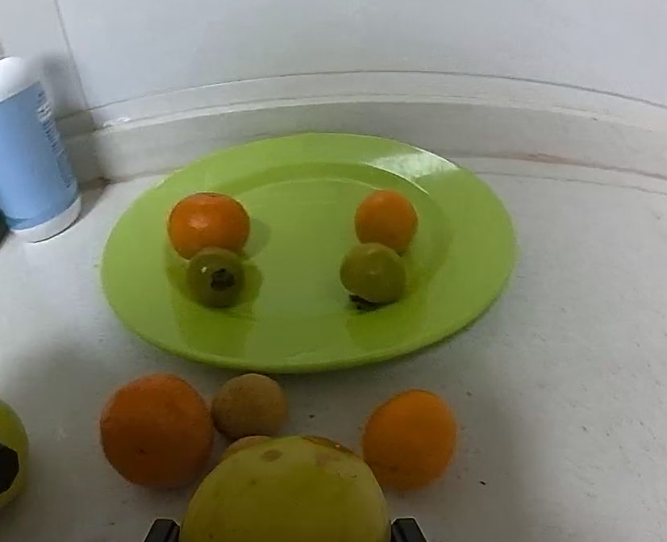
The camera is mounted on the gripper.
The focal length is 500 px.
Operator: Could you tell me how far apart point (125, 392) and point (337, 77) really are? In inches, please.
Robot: 11.0
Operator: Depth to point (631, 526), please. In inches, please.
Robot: 5.6
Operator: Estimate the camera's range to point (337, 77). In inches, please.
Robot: 13.8
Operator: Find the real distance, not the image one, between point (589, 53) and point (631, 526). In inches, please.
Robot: 13.2
